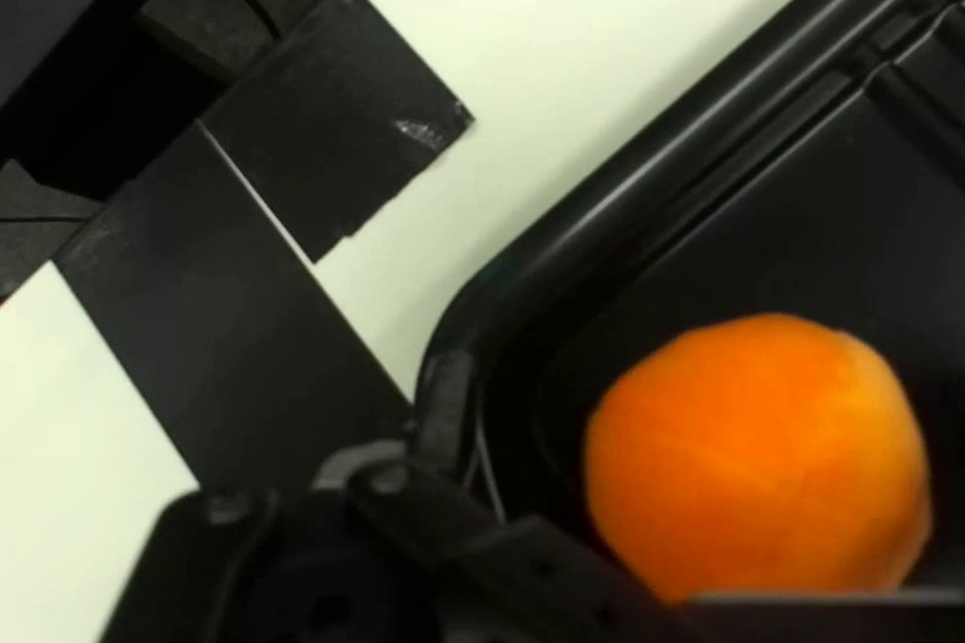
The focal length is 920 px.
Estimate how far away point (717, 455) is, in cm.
13.9
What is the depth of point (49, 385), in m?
0.220
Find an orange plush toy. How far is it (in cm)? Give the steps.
Pixel: (756, 453)
Edges: (586, 464), (923, 448)
Apparent size = √((923 - 586)² + (464 - 448)²) = 337 px
Physical size ≈ 5.4 cm
Distance from the camera = focal length × physical size / apparent size = 920 × 5.4 / 337 = 14.7 cm
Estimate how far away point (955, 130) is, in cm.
17.9
